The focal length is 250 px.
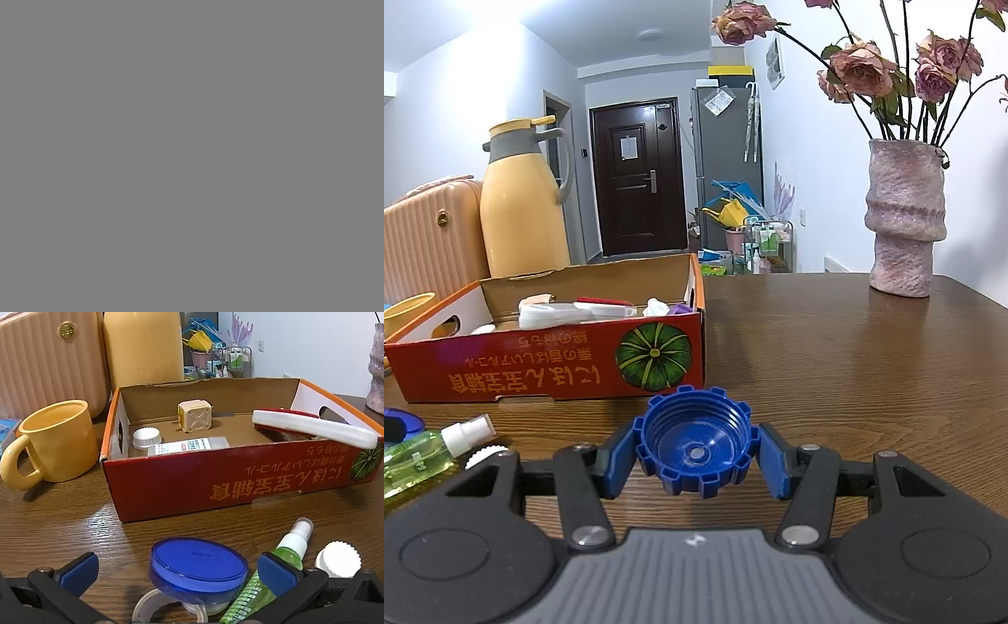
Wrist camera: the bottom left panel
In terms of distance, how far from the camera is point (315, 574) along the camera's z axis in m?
0.09

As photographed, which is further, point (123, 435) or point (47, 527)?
point (123, 435)

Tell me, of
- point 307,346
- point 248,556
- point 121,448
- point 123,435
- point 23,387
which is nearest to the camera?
point 248,556

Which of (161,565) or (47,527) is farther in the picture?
(47,527)

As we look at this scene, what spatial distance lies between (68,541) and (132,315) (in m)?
0.34

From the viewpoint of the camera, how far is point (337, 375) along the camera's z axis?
0.96 meters

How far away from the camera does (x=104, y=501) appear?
0.25 m

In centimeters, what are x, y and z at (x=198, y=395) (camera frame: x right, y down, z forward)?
(1.1, -12.0, 40.0)

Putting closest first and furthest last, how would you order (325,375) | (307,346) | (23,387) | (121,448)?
(121,448) < (23,387) < (325,375) < (307,346)

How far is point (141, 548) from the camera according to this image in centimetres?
20.2

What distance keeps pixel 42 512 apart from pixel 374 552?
35.1 centimetres

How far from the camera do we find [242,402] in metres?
0.42

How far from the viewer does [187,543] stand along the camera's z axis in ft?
0.58

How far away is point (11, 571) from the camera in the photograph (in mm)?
172

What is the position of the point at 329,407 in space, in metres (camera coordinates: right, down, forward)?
(0.218, -0.100, 0.350)

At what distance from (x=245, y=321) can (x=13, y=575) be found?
7.383ft

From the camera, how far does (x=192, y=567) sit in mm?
143

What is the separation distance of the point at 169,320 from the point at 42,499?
13.32 inches

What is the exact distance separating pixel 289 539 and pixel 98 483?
0.21m

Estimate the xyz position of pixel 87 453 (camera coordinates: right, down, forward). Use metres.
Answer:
(-0.130, -0.020, 0.294)

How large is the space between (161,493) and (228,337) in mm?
2546

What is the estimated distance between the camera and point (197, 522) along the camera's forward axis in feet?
0.74
